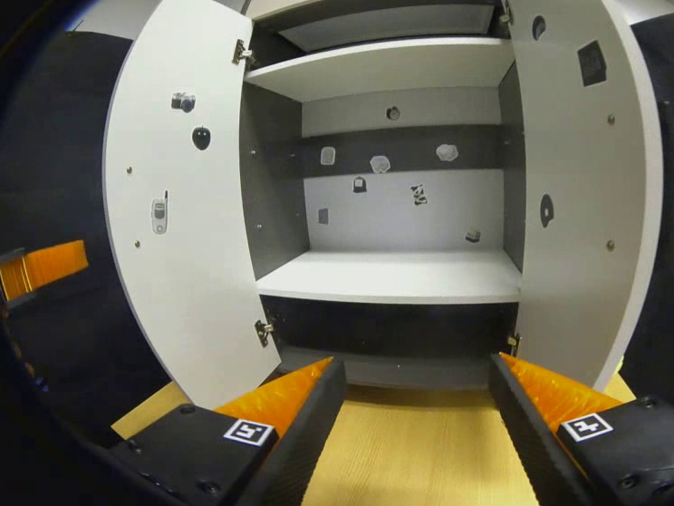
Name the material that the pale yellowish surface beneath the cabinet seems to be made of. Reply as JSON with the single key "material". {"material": "wood"}
How far from the shoe cabinet @ (394, 275) is the surface at (642, 161)? (Unit: centimetres) 45.2cm
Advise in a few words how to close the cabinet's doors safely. Swing each door gently on its hinges, keeping the gripper clear.
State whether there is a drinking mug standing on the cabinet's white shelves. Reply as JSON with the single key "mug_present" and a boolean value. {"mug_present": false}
What's the distance from my viewpoint to the surface at (642, 161)? (Unit: centimetres) 7.8cm
